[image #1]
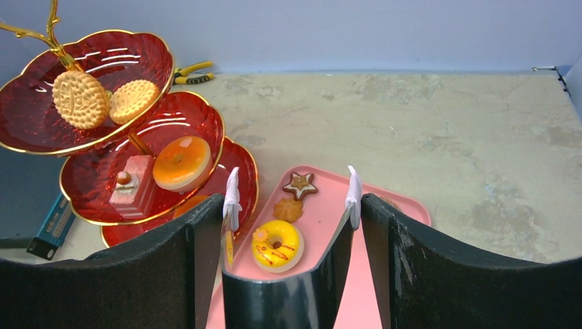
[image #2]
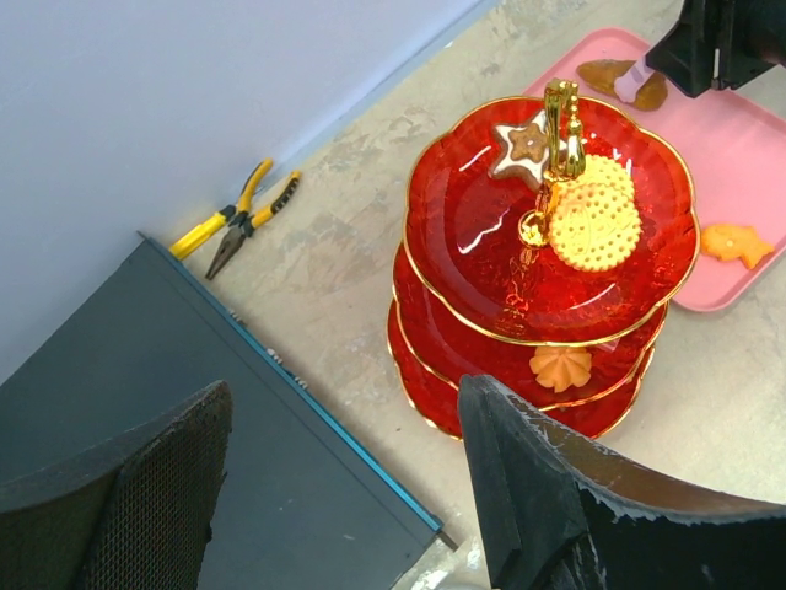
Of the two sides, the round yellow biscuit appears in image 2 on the right.
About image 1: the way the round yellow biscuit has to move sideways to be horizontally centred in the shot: right.
